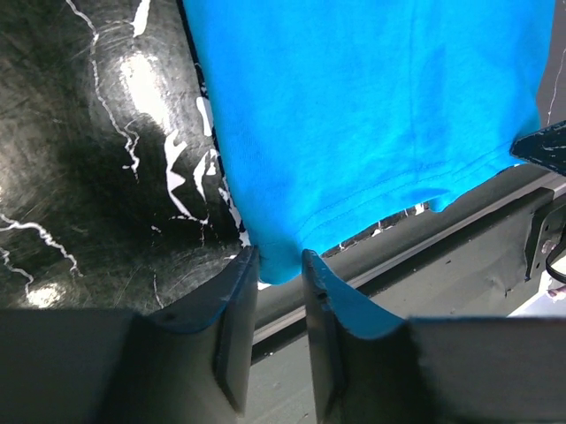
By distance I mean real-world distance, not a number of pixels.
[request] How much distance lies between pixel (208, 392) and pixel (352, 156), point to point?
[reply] 5.0 inches
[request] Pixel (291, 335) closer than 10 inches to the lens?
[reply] yes
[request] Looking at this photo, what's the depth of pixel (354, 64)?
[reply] 5.9 inches
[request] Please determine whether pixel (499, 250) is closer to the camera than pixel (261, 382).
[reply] no
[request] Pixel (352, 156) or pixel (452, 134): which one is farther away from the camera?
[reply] pixel (452, 134)
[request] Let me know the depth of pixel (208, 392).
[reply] 2.5 inches
